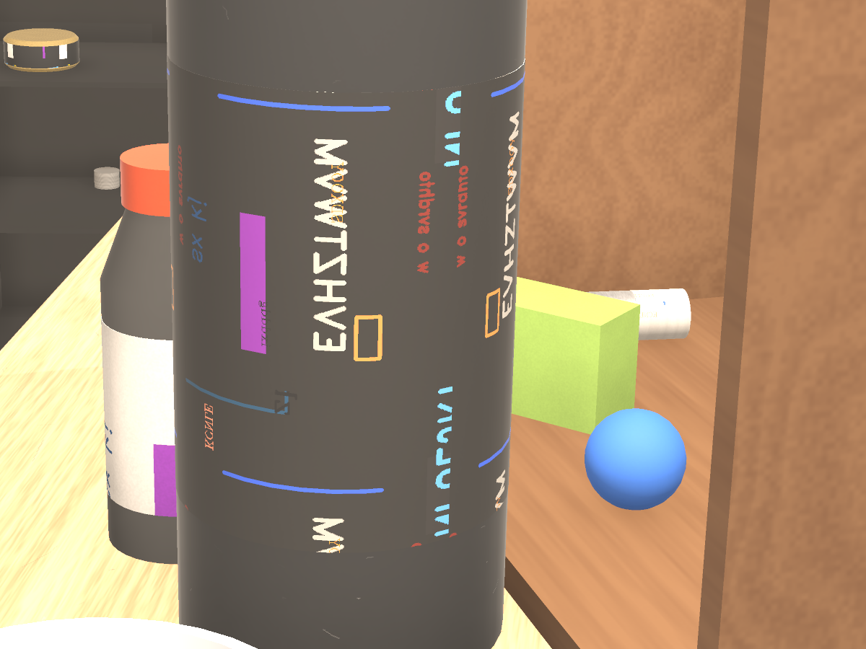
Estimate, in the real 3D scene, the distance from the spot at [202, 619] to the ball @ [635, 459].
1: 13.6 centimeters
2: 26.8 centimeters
1: 13.6 centimeters
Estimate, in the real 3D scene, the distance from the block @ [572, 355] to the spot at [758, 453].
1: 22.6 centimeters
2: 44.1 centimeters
1: 22.6 centimeters
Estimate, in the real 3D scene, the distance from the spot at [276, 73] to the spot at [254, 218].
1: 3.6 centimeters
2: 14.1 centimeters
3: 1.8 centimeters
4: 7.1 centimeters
1: 3.6 centimeters
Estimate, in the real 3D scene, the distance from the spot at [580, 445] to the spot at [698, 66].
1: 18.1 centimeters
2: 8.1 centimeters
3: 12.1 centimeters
1: 18.1 centimeters
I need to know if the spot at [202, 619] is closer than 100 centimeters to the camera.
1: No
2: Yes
2: Yes
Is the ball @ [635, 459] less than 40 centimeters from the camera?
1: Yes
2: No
2: No
